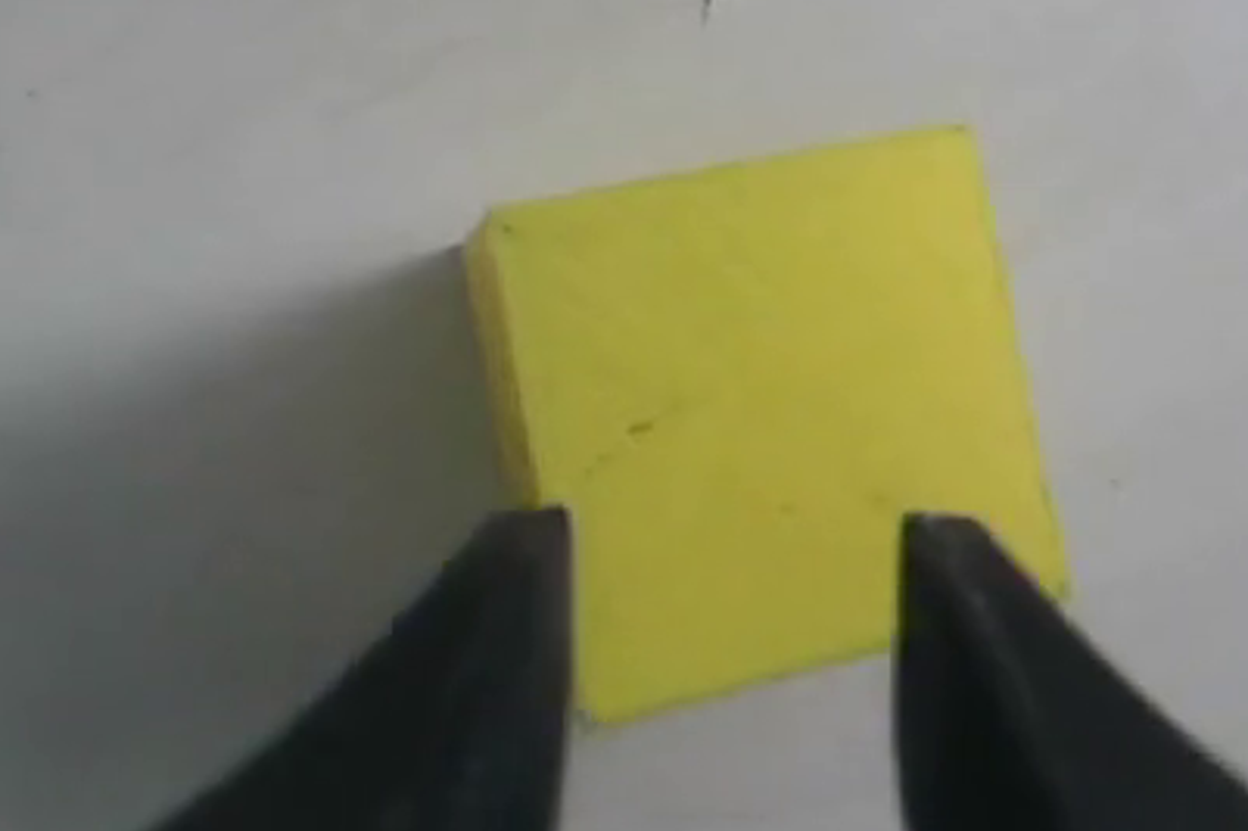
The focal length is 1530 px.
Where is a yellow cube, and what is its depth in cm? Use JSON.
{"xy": [757, 362], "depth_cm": 17.8}
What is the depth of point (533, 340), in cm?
17.3
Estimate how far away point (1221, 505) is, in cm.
25.6
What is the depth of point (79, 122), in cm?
21.9
